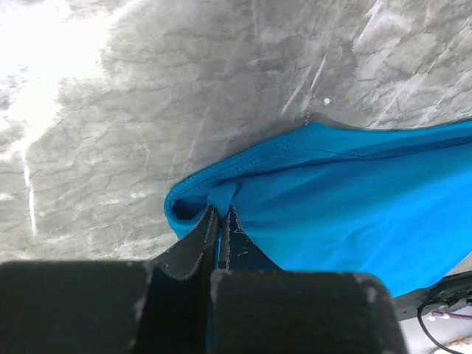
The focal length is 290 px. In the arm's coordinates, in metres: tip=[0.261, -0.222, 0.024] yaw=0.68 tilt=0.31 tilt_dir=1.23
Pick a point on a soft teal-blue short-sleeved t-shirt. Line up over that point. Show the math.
Soft teal-blue short-sleeved t-shirt: pixel (354, 200)
Going straight down, the gripper lands at: (217, 192)
Gap right in the picture ≈ 0.078 m
Gap up in the picture ≈ -0.007 m
Picture right, in the arm's axes = (cos(yaw), sin(yaw)) = (cos(0.68), sin(0.68)) = (0.778, 0.629)
Picture up, in the arm's axes = (-sin(yaw), cos(yaw)) = (-0.629, 0.778)
Move = gap right × picture right + gap up × picture up = 0.078 × (0.778, 0.629) + (-0.007) × (-0.629, 0.778) = (0.065, 0.044) m
Goal = tip + move = (0.261, -0.222) + (0.065, 0.044) = (0.326, -0.178) m
Length of the move = √(0.065² + 0.044²) = 0.078 m
Lined up already (within 0.02 m)? 0.078 ≥ 0.02, so no
